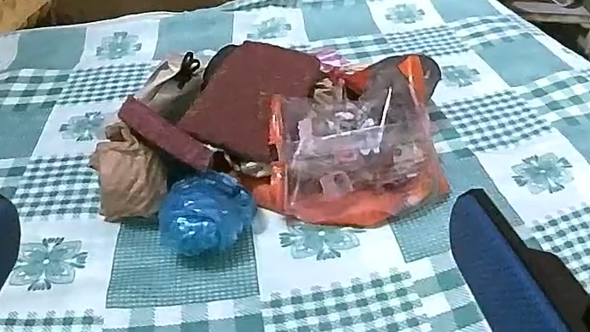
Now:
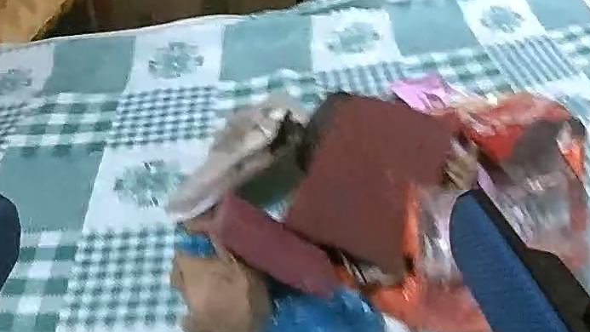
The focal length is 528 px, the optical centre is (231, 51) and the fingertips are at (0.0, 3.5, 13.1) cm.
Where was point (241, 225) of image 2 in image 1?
[142, 117]
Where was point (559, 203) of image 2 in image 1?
[403, 114]
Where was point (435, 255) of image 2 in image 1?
[298, 156]
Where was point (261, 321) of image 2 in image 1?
[159, 197]
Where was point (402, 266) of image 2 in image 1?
[268, 156]
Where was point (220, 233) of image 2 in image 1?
[125, 119]
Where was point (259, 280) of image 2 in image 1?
[156, 161]
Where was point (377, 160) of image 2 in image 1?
[255, 82]
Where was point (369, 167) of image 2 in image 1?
[248, 86]
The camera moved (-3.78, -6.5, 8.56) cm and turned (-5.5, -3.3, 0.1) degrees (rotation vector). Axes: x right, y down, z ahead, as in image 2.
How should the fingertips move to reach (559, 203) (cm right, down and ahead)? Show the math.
Same point in image 1: (403, 114)
Lens distortion: too large to triangulate
Estimated depth ≈ 19.9 cm
Right of the camera ≈ 15.0 cm
Down from the camera ≈ 7.0 cm
From the fingertips = (right, down, depth) - fingertips = (15.0, 7.0, 19.9) - (0.0, 3.5, 13.1) = (15.0, 3.5, 6.8) cm
Between the fingers? no
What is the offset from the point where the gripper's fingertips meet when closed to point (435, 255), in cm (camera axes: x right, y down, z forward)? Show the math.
Same point in image 1: (298, 156)
Lens distortion: too large to triangulate
Estimated depth ≈ 20.6 cm
Right of the camera ≈ 8.9 cm
Down from the camera ≈ 9.0 cm
From the fingertips = (right, down, depth) - fingertips = (8.9, 9.0, 20.6) - (0.0, 3.5, 13.1) = (8.9, 5.5, 7.5) cm
Between the fingers? no
